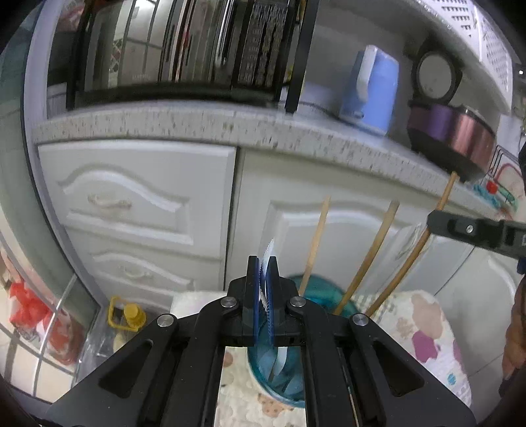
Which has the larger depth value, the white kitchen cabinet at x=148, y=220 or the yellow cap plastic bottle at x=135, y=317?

yellow cap plastic bottle

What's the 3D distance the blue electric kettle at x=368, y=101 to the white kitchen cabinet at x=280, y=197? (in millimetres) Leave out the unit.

374

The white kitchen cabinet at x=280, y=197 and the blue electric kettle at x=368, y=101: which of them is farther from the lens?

blue electric kettle

